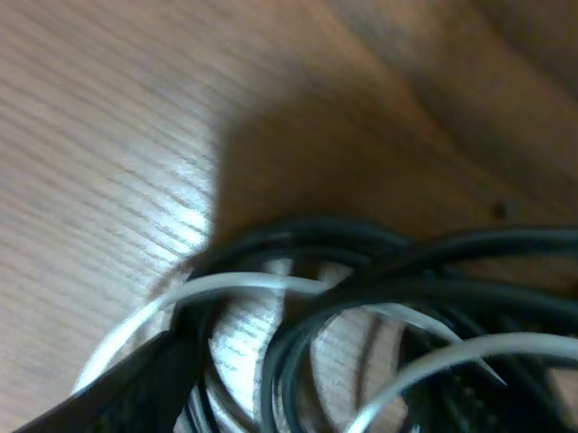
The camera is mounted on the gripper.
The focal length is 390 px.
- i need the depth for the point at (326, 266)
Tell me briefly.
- 9.1 centimeters.
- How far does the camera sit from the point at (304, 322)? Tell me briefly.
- Around 9.2 centimeters.
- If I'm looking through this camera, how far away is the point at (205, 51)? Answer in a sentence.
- It's roughly 8.2 centimeters from the lens.
